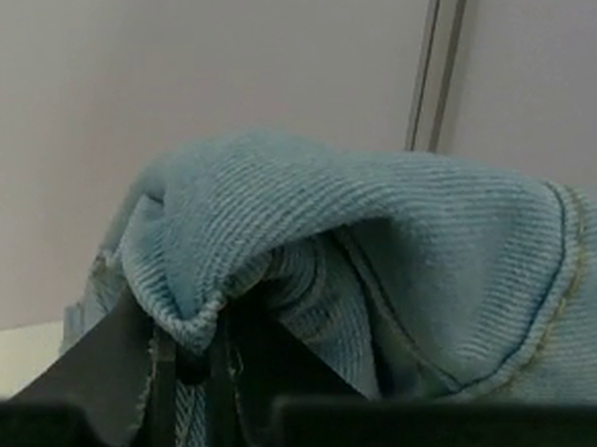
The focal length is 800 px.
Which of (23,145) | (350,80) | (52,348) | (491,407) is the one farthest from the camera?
(52,348)

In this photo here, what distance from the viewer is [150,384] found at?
87 millimetres

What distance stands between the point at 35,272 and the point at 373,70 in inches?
14.78

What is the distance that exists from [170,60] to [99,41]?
6.3cm

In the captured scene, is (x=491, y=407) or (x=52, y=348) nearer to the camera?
(x=491, y=407)

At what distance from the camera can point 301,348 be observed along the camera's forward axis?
0.099 metres

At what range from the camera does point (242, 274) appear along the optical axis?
111mm

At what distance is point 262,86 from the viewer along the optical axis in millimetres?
699

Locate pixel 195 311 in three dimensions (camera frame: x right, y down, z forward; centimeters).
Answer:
(-1.4, 1.1, 10.5)

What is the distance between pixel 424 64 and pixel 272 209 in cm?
64.2

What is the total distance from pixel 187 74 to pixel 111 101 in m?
0.068

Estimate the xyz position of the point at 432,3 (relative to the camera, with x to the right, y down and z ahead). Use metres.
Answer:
(0.113, -0.188, 0.686)

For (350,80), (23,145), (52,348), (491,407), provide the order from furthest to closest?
(52,348), (350,80), (23,145), (491,407)

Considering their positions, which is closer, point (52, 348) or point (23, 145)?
point (23, 145)

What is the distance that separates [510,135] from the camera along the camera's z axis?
688 mm

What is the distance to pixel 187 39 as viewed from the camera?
2.104 ft

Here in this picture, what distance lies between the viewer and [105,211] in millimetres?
740

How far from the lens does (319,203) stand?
113mm

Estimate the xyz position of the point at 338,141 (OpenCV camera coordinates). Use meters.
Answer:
(0.037, -0.079, 0.771)

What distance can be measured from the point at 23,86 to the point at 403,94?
34.5 centimetres

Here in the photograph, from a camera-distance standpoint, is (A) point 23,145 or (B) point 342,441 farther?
(A) point 23,145

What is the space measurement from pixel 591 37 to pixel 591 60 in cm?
1.7

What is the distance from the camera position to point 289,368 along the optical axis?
0.299 ft
